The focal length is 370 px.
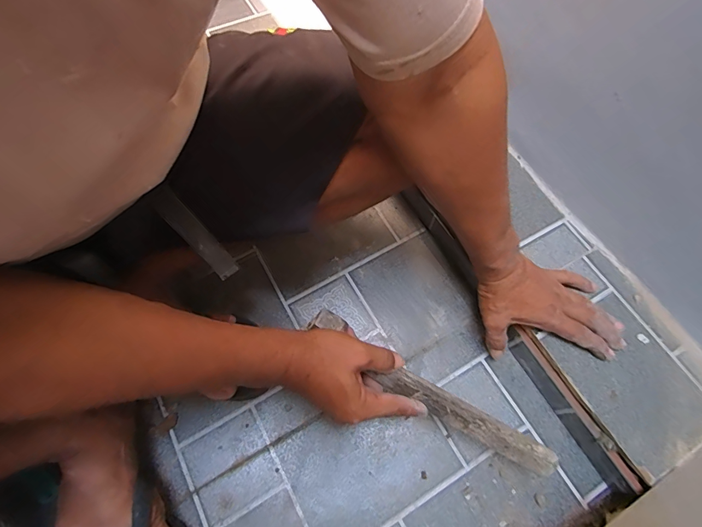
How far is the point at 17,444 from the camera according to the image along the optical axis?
13.08 inches

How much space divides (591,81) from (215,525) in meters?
0.682

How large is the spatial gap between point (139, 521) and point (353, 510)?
9.19 inches

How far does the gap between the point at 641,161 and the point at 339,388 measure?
0.433m

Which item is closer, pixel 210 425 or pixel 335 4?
pixel 335 4

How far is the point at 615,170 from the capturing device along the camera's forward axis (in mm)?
468

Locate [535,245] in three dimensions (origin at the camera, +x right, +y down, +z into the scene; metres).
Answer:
(0.258, -0.025, 0.523)

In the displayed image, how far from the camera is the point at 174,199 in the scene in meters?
0.356

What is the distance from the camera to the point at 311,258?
574 mm

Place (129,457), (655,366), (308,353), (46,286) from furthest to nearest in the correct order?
(655,366), (129,457), (308,353), (46,286)

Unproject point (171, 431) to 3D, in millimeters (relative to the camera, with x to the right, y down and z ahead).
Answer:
(-229, 215, 478)

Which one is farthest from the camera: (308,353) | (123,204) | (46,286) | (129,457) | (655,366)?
(655,366)

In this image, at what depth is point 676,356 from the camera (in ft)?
1.529

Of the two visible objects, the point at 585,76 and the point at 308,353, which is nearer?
the point at 308,353

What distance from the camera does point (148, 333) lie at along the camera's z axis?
28.6cm

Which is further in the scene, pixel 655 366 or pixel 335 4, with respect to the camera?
pixel 655 366

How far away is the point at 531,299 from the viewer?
0.442m

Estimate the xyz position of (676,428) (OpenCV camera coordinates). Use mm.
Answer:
(374, 190, 431)

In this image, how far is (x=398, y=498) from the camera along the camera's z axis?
45.4 centimetres

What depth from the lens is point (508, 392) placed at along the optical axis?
502 mm

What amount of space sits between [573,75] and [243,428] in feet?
1.971

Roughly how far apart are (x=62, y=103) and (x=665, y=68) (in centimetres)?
50.4

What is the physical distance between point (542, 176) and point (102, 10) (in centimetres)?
54.7
